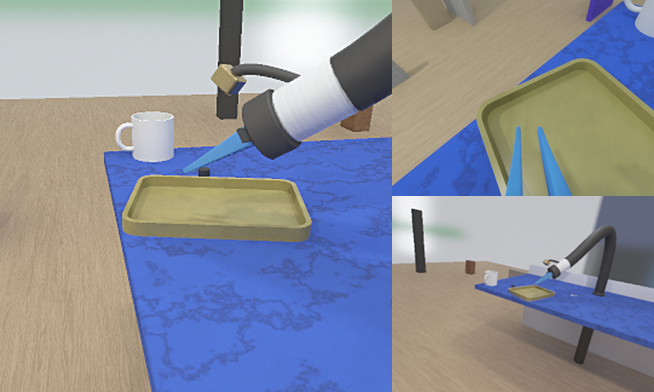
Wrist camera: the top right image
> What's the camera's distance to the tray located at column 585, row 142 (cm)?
18.8 cm
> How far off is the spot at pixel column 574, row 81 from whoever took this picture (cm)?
23.8 cm
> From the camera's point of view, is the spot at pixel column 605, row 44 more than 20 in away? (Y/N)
N
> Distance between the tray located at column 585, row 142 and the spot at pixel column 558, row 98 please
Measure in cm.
6.9 cm
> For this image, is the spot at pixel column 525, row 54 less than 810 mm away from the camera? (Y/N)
N
